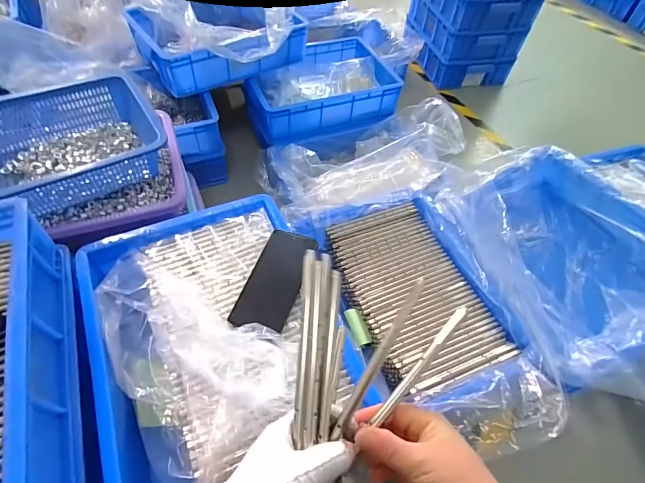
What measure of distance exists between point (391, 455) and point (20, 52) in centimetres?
106.1

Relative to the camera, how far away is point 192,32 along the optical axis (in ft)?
2.724

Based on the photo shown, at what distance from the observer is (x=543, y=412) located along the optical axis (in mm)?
493

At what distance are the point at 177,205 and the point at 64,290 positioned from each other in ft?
0.806

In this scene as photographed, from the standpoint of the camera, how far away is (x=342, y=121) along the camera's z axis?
106.8cm

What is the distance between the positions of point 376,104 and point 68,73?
78.6 cm

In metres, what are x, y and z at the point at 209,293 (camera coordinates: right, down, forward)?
(-0.160, 0.073, 0.530)

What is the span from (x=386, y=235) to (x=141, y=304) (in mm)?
477

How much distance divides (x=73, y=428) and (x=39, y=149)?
0.508 m

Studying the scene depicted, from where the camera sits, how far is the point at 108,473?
1.255 feet

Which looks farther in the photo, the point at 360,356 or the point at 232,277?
the point at 360,356

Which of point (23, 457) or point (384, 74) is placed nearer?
point (23, 457)

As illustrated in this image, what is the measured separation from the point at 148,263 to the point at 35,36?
2.179 feet

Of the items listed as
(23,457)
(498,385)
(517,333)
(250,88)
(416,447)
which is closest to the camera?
(416,447)

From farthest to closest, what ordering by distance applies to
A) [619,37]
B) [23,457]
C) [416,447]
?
[619,37]
[23,457]
[416,447]

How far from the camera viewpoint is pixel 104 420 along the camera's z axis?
411 millimetres

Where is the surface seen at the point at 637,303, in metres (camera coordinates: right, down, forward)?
(0.603, 0.119, 0.717)

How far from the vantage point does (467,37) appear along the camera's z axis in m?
1.282

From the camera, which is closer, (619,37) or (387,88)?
(387,88)

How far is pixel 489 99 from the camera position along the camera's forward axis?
1500mm

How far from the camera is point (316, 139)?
3.488 ft

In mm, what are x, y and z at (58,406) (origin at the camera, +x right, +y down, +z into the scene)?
(-290, 182, 409)

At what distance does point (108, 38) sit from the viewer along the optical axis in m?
1.004
